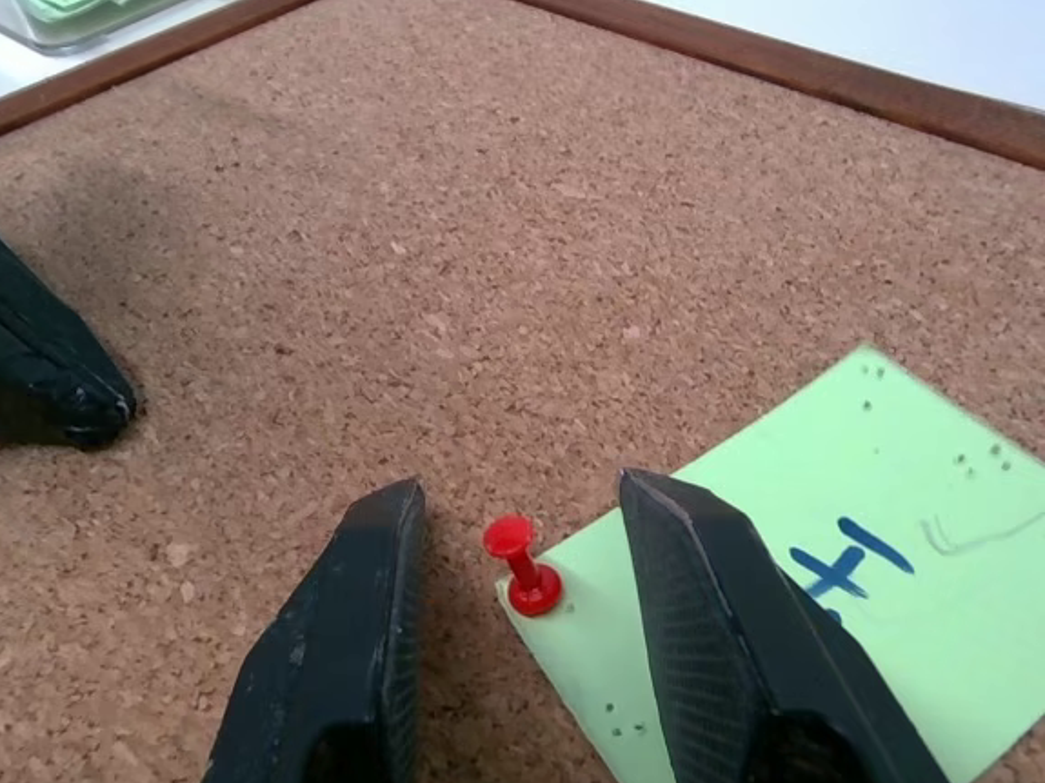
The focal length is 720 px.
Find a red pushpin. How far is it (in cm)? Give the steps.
Position in the image: (518, 567)
Endpoints: (499, 518), (546, 612)
Size in the image = √((546 - 499)² + (612 - 518)²) = 105 px
Physical size ≈ 1.4 cm
Depth = focal length · physical size / size in the image = 720 · 1.4 / 105 = 9.6 cm
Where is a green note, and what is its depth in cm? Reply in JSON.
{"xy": [827, 555], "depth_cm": 9.9}
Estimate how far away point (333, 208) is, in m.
0.162
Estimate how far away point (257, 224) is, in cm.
16.1
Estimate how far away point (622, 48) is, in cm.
20.1
